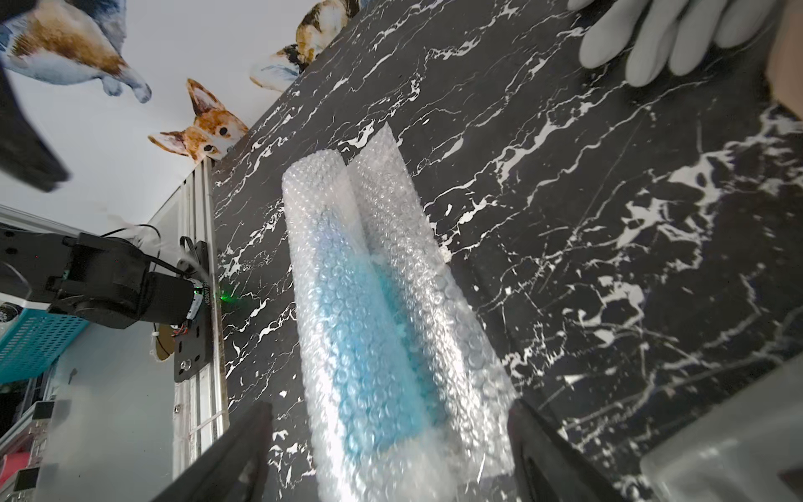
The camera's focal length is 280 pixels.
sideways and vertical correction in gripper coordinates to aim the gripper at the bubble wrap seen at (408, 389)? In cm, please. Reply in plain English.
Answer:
The alignment correction needed for the bubble wrap seen at (408, 389) in the gripper's own frame is 1.2 cm to the right and 8.0 cm down.
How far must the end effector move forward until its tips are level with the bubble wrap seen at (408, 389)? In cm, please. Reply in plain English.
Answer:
About 7.6 cm.
